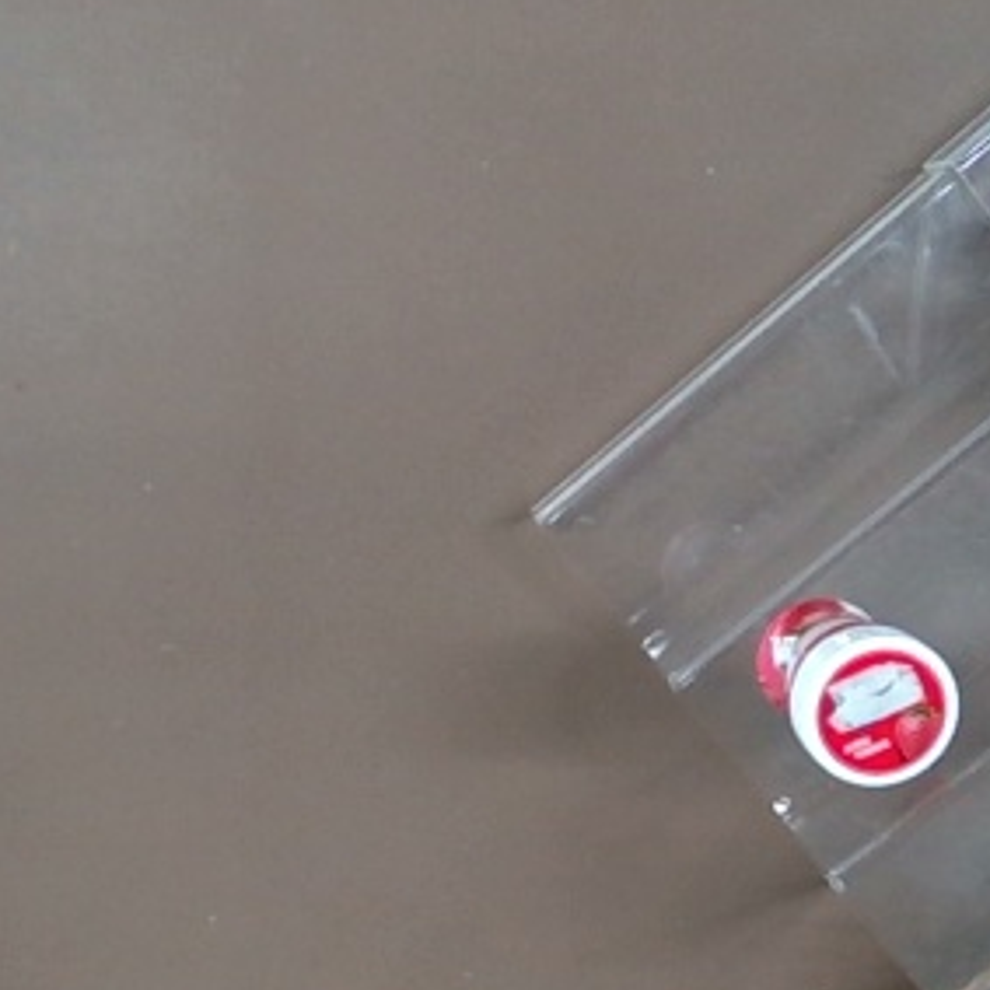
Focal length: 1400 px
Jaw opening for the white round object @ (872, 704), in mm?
51 millimetres.
